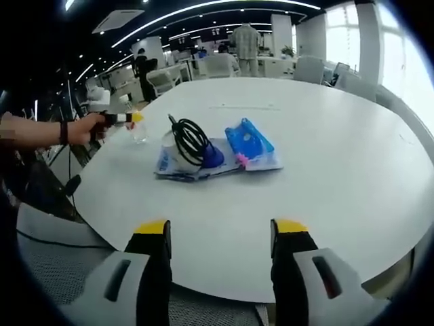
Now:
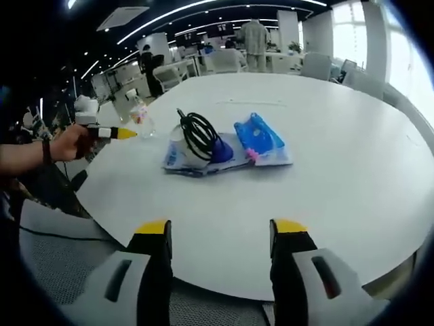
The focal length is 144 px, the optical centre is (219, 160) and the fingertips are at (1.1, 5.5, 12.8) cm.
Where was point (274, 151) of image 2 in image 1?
[265, 156]
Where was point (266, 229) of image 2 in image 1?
[262, 231]
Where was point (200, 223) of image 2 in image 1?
[194, 227]
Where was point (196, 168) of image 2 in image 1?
[188, 173]
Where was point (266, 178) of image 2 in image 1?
[258, 182]
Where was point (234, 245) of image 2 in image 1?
[229, 248]
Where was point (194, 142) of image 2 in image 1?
[185, 148]
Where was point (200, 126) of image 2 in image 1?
[191, 132]
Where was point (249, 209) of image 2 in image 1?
[242, 213]
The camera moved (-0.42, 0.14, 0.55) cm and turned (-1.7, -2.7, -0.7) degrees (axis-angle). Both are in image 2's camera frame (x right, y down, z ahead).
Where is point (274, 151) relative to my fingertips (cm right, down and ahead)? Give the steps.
In image 1: (265, 156)
Lens distortion: small
Corrected for the turn = (265, 156) rotated by (1.7, 2.7, 0.7) degrees = (273, 152)
Parallax in x = 273 - 274 = -1 px, too small to triangulate
Estimated depth ≈ 24.8 cm
Right of the camera ≈ 10.1 cm
Down from the camera ≈ -1.6 cm
From the fingertips = (right, down, depth) - fingertips = (10.1, -1.6, 24.8) - (1.1, 5.5, 12.8) = (9.0, -7.1, 12.0) cm
Would closing now pinch that exact spot? no
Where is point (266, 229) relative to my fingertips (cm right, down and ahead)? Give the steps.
In image 1: (262, 231)
Lens distortion: too large to triangulate
Estimated depth ≈ 19.6 cm
Right of the camera ≈ 7.2 cm
Down from the camera ≈ 10.7 cm
From the fingertips = (right, down, depth) - fingertips = (7.2, 10.7, 19.6) - (1.1, 5.5, 12.8) = (6.1, 5.2, 6.8) cm
Would closing now pinch that exact spot? no
